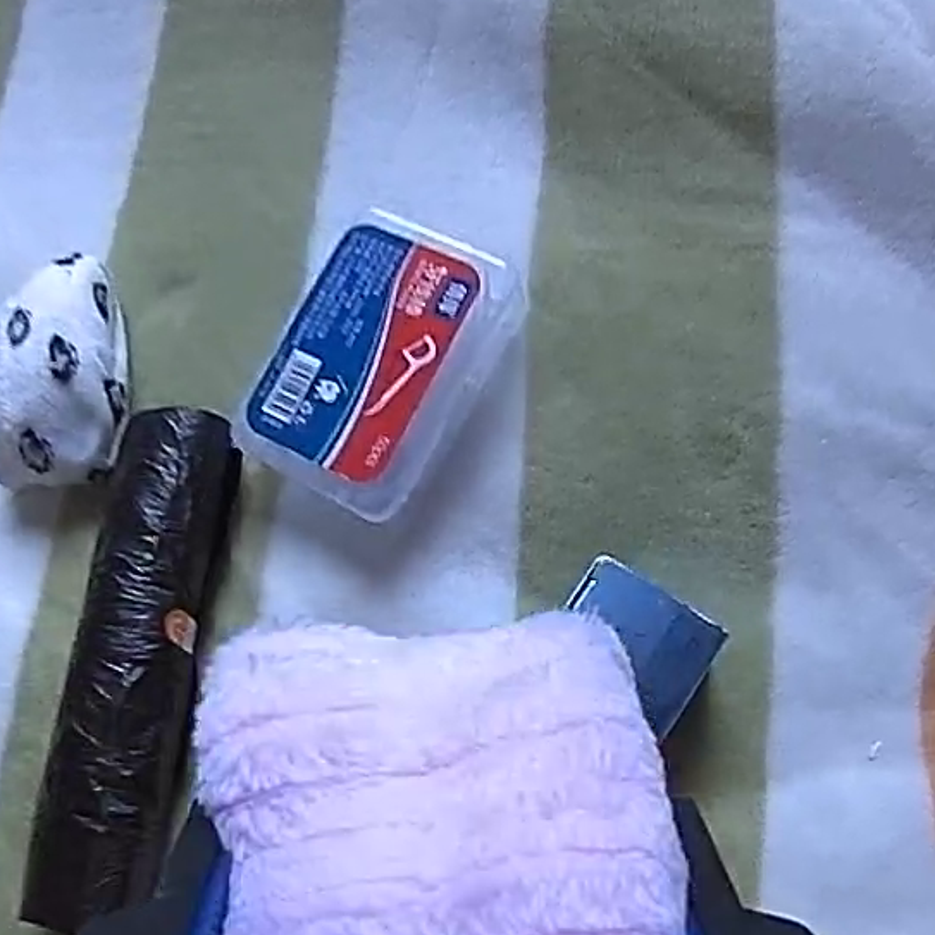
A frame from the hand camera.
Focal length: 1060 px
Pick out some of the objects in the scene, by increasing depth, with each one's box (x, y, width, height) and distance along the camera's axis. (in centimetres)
- small blue box: [565, 554, 162, 186]; 24.7 cm
- black plastic bag roll: [21, 408, 220, 527]; 26.1 cm

